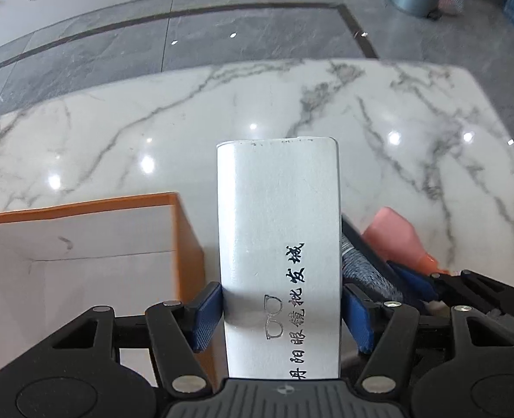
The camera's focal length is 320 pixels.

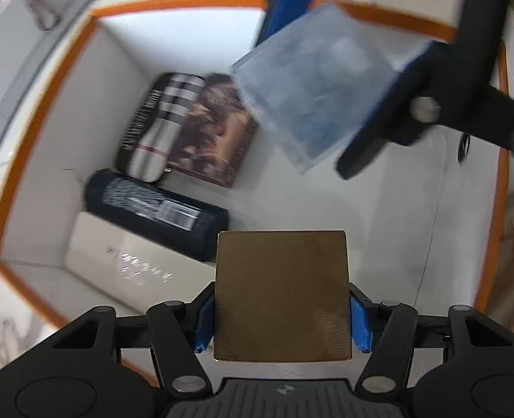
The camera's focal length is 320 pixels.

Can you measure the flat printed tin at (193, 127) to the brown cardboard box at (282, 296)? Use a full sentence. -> A string stretched from the flat printed tin at (193, 127) to the brown cardboard box at (282, 296) would measure 167 mm.
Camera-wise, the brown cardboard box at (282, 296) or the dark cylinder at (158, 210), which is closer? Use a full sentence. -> Out of the brown cardboard box at (282, 296) and the dark cylinder at (158, 210), closest to the camera is the brown cardboard box.
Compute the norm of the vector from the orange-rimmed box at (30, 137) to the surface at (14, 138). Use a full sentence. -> The vector from the orange-rimmed box at (30, 137) to the surface at (14, 138) has a length of 276 mm.
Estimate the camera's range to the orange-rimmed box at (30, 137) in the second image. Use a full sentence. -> The camera depth at the orange-rimmed box at (30, 137) in the second image is 190 mm.
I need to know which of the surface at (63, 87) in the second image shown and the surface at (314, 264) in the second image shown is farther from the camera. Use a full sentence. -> Of the two, the surface at (63, 87) in the second image shown and the surface at (314, 264) in the second image shown, the farther is the surface at (63, 87) in the second image shown.
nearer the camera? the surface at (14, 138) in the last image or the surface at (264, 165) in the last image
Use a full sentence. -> Checking the surface at (14, 138) in the last image against the surface at (264, 165) in the last image, the one with less depth is the surface at (264, 165) in the last image.
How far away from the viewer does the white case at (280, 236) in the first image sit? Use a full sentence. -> The white case at (280, 236) in the first image sits 126 mm from the camera.
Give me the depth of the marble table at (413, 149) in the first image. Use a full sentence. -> From the lens, the marble table at (413, 149) in the first image is about 381 mm away.
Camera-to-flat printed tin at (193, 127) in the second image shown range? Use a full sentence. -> Seen from the camera, the flat printed tin at (193, 127) in the second image shown lies at a depth of 246 mm.
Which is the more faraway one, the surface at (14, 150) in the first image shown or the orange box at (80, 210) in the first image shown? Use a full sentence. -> Comparing how far the surface at (14, 150) in the first image shown and the orange box at (80, 210) in the first image shown are from the camera, the farther is the surface at (14, 150) in the first image shown.
